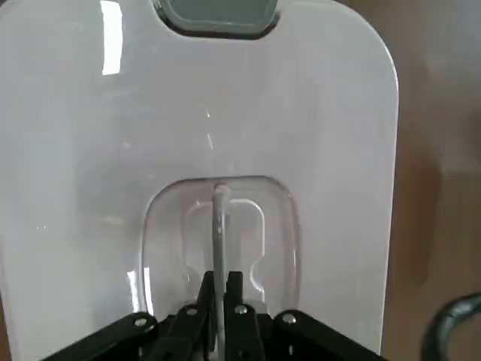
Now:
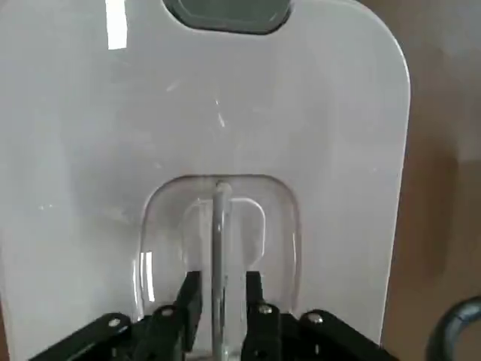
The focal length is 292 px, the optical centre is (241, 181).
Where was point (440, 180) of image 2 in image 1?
[425, 190]
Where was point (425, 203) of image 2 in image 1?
[411, 213]
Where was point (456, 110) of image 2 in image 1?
[439, 123]
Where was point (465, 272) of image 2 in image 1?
[449, 279]
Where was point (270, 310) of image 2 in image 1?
on the gripper
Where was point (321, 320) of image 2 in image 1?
on the gripper
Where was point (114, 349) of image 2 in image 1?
on the gripper
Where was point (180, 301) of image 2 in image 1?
on the gripper
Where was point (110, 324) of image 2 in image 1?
on the gripper
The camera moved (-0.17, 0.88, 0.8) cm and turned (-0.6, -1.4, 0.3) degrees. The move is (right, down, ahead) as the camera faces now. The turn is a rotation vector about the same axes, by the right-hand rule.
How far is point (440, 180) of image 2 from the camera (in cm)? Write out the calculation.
In image 1: (425, 190)
Lens distortion: small
Corrected for the turn = (425, 190) rotated by (0.6, 1.4, -0.3) degrees = (435, 186)
Disparity in y = 186 - 180 = 6 px, too small to triangulate
Estimated depth: about 38.1 cm
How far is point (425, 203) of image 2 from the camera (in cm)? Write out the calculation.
In image 1: (411, 213)
Lens distortion: small
Corrected for the turn = (411, 213) rotated by (0.6, 1.4, -0.3) degrees = (421, 209)
Disparity in y = 209 - 203 = 6 px, too small to triangulate
Estimated depth: about 38.3 cm
